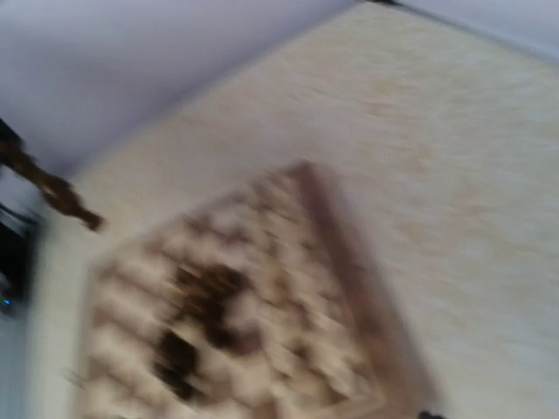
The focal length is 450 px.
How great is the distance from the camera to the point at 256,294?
372 millimetres

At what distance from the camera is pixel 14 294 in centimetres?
60.6

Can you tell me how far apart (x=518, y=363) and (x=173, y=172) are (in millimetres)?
508

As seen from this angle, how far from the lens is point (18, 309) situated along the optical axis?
0.575m

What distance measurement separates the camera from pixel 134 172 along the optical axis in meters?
0.696

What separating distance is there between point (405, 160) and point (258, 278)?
193 mm

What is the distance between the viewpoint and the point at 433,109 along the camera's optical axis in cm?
47.9

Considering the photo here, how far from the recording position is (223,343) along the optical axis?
351mm

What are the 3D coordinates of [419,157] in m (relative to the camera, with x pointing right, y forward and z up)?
(0.145, 0.435, 0.053)

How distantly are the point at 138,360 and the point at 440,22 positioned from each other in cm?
60.3

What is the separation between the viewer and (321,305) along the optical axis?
0.334m

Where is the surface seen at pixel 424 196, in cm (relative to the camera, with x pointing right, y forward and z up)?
(13.7, 39.7, 1.2)

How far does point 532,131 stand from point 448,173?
0.095 metres

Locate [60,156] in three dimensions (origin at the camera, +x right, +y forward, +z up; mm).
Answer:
(-410, 799, 101)

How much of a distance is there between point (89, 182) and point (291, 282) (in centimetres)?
52.6

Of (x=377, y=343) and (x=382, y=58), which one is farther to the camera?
(x=382, y=58)

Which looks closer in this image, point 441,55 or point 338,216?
point 338,216

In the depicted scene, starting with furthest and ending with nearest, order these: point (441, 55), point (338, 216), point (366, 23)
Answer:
point (366, 23), point (441, 55), point (338, 216)

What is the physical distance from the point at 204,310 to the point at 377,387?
17.3cm

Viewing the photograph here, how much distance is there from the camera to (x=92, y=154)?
0.821m

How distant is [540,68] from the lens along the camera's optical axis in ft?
1.472

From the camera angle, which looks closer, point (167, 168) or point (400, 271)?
point (400, 271)

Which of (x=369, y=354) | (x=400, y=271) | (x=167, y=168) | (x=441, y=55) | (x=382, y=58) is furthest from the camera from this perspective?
(x=167, y=168)
